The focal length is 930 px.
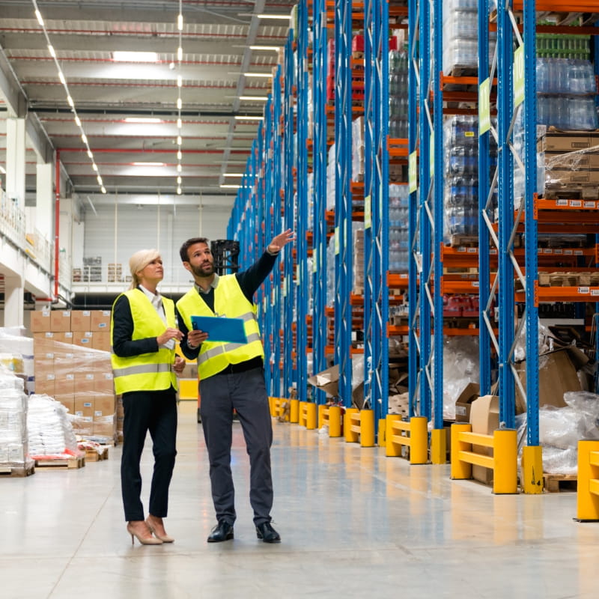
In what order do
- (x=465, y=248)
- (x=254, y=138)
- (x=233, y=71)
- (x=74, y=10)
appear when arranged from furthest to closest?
(x=254, y=138)
(x=233, y=71)
(x=74, y=10)
(x=465, y=248)

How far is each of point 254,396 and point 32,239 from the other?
80.7 feet

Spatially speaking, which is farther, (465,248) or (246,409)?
(465,248)

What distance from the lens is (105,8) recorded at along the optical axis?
67.3 feet

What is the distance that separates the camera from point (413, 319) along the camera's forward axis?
383 inches

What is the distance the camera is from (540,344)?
8367 mm

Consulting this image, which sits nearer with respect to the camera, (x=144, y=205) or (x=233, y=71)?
(x=233, y=71)

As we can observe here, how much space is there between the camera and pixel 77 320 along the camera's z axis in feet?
40.2

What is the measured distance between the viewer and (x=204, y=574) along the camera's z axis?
393 centimetres

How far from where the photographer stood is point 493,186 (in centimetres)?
752

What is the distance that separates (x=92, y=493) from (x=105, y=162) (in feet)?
92.7

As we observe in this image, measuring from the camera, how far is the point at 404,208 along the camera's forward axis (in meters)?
11.4

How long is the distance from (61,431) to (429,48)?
17.6 ft

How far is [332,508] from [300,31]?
12.4 metres

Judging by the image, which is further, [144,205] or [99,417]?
[144,205]

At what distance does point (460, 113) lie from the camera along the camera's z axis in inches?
392

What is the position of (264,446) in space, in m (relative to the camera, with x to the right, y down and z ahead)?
(-0.18, 0.76, 4.80)

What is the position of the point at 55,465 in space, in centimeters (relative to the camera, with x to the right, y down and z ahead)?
(-240, 163, 918)

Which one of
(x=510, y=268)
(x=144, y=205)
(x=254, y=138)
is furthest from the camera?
(x=144, y=205)

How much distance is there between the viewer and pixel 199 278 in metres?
5.04

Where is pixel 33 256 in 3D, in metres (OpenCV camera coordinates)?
(-7.75, -1.25, 27.22)

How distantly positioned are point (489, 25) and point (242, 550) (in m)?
5.38

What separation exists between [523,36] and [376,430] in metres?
5.71
